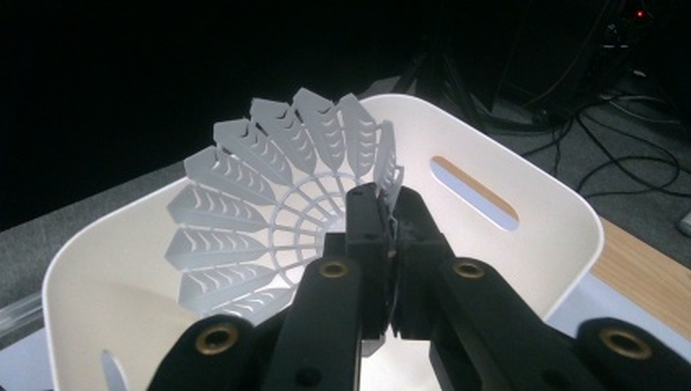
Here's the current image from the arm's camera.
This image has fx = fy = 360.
[request] Work out how far point (624, 157) is from the camera's viewpoint. Give it in inches.
[reply] Around 52.8 inches.
[request] How far is point (72, 111) away from the white bin at pixel (528, 202), in inches?
[reply] It comes to 42.4 inches.
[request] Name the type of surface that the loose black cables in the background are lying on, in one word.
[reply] Carpet
[request] Figure out whether point (569, 375) or the white bin at pixel (528, 202) is nearer the camera.
[reply] Looks like point (569, 375).
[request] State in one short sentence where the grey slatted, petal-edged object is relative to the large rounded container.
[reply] The grey petal-edged object is in the white bin.
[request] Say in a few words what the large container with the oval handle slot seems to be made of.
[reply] Smooth white plastic
